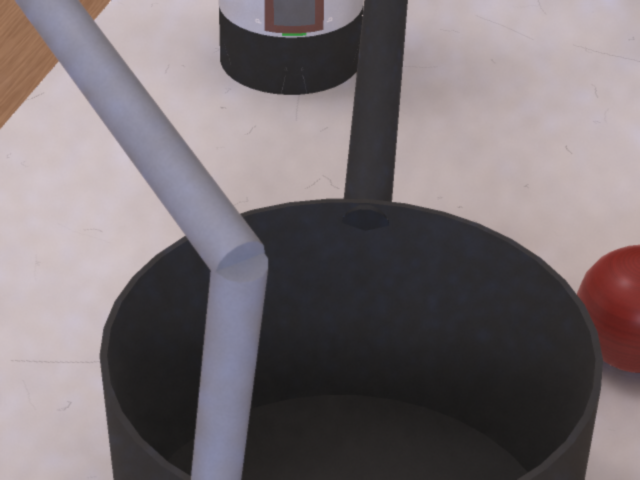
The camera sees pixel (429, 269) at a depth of 0.80m.
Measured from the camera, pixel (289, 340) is 0.83m away.
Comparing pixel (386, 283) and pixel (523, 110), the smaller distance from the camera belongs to pixel (386, 283).
